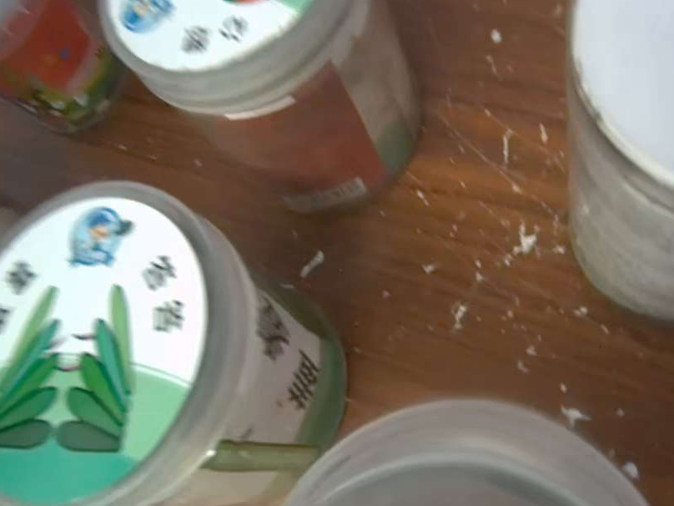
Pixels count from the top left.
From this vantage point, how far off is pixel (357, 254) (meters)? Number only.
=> 0.241
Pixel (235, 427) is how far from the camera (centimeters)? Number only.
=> 15.8
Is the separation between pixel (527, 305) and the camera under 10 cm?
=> no
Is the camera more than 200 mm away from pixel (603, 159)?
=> no
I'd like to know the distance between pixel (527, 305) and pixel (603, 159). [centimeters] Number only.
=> 9.1
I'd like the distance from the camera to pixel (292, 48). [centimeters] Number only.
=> 17.7
